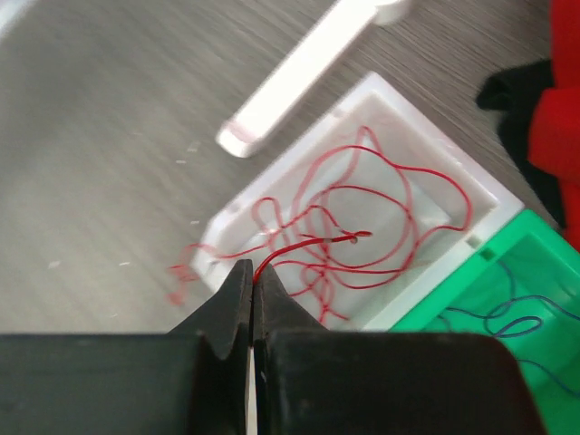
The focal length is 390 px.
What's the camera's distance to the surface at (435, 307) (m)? 0.229 metres.
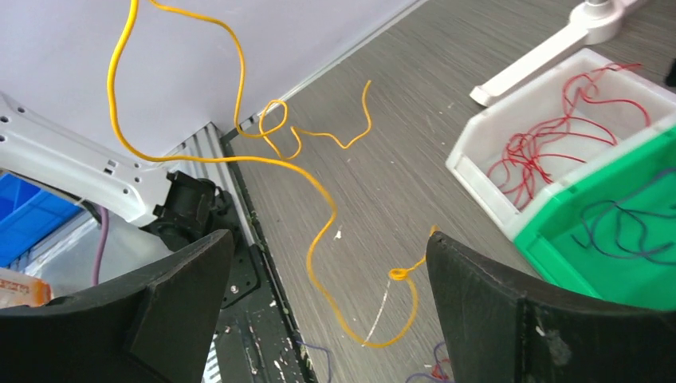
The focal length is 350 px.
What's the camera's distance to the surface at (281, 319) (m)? 0.439 metres.
